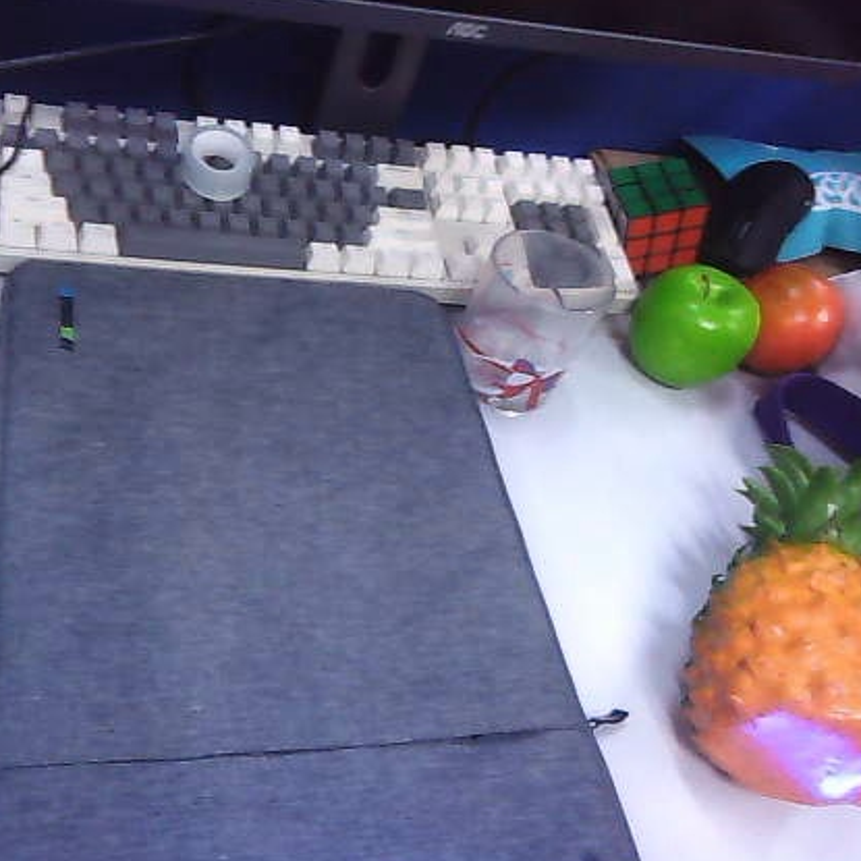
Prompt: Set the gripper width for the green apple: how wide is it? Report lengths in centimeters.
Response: Approx. 8 cm.

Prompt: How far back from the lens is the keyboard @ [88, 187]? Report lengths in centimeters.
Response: Approx. 59 cm.

